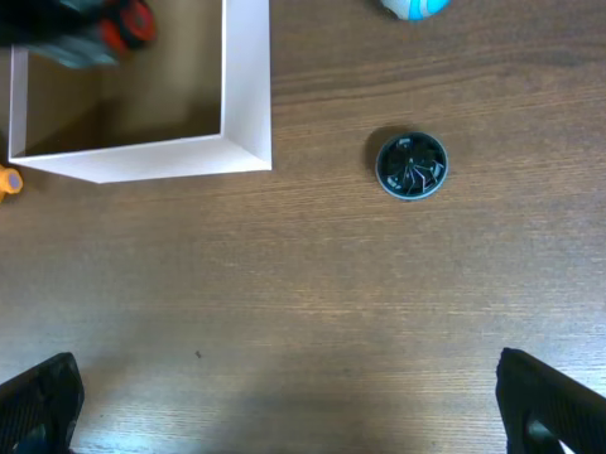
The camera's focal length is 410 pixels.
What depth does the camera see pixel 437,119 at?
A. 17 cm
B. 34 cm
B
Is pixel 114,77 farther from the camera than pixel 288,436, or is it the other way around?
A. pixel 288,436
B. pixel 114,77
B
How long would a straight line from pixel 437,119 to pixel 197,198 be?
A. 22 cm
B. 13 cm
A
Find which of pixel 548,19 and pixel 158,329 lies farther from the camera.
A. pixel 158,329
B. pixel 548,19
A
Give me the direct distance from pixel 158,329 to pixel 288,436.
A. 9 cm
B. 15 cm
B
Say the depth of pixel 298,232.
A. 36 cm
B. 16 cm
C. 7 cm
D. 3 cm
A
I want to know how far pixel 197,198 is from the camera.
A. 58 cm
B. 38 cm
B
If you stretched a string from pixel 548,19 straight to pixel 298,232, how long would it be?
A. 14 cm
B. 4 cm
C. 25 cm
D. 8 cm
C
